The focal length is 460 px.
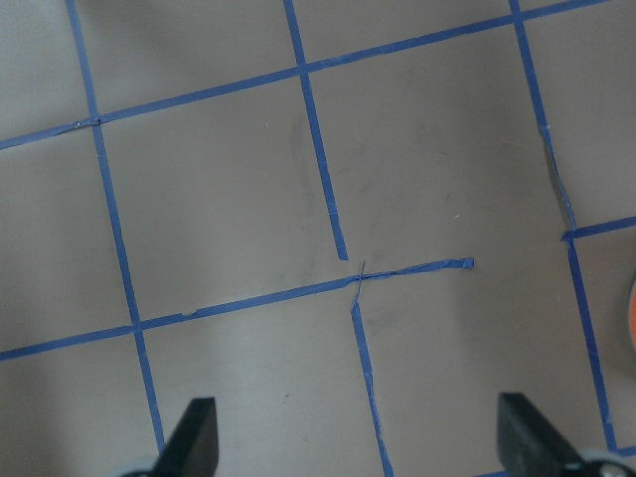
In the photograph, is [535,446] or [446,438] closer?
[535,446]

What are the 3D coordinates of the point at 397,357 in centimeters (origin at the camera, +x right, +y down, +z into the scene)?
(8.4, 12.6, 49.8)

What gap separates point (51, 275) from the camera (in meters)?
0.526

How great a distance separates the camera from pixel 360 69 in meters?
0.503

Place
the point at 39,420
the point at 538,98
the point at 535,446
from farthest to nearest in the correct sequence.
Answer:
1. the point at 39,420
2. the point at 538,98
3. the point at 535,446

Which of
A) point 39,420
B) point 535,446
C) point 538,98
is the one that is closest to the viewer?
point 535,446

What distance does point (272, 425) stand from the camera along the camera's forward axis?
50.7cm

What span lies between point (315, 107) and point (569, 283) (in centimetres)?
33.0

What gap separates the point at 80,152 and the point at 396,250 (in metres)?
0.372

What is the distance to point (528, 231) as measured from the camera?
0.490 m

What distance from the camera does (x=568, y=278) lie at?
486 millimetres

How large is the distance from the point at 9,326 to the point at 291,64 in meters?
0.440

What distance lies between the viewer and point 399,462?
1.631ft

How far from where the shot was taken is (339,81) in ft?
1.657

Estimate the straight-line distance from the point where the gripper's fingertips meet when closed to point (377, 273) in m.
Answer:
0.345

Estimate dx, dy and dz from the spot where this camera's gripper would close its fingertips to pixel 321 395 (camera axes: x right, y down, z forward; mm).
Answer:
(-10, 111, 344)

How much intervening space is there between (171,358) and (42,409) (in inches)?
6.48

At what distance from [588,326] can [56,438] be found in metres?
0.601

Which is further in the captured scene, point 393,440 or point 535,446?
point 393,440

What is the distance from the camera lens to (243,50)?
51.2 cm

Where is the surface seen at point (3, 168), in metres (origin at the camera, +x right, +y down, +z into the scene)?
(-0.365, -0.083, 0.531)

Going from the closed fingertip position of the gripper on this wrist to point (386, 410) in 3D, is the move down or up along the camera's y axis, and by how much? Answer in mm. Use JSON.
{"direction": "down", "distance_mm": 127}

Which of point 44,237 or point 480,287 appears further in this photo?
point 44,237

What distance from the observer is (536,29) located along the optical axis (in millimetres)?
490

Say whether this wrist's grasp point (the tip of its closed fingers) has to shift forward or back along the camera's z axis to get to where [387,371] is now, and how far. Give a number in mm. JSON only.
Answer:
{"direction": "forward", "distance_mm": 339}

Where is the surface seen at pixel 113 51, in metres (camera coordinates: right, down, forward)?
(-0.233, -0.215, 0.523)

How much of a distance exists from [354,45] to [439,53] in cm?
9.3
